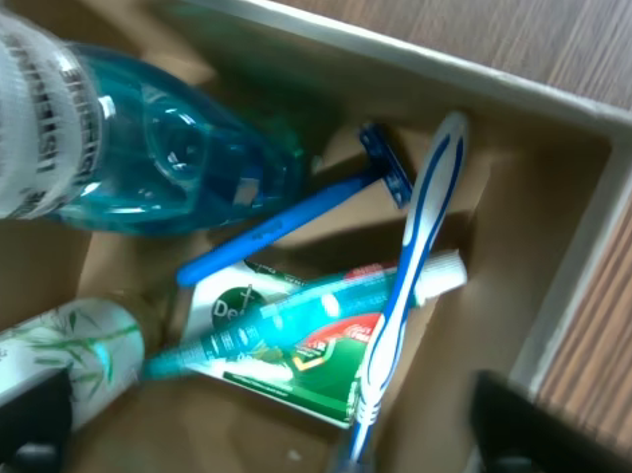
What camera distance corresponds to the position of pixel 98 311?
0.603ft

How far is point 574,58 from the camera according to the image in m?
0.20

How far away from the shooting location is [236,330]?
0.20m

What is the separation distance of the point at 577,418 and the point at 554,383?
0.79 inches

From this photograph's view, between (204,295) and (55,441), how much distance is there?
0.14 meters

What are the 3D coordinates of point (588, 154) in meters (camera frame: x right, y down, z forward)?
(0.074, -0.022, 0.126)

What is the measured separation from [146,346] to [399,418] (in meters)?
0.13

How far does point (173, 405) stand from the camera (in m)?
0.23

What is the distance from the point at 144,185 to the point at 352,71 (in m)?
0.07

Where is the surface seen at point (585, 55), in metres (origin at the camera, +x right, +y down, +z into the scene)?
(0.118, -0.080, 0.202)

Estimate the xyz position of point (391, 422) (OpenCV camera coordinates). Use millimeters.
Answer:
(37, 94, 223)

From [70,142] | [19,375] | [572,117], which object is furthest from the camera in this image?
[19,375]

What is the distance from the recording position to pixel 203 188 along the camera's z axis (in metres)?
0.11

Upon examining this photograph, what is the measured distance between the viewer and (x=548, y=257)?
129mm

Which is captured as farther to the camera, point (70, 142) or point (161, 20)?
point (161, 20)

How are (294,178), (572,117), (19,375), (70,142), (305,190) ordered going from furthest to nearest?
(305,190) → (294,178) → (19,375) → (572,117) → (70,142)

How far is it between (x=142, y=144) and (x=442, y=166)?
0.09 meters

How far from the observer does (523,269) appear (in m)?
0.14

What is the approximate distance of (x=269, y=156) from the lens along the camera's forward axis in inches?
6.01

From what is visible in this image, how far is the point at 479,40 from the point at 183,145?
16.4 cm

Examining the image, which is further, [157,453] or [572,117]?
[157,453]

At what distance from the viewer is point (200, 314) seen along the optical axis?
215 mm

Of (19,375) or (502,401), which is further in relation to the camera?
(19,375)
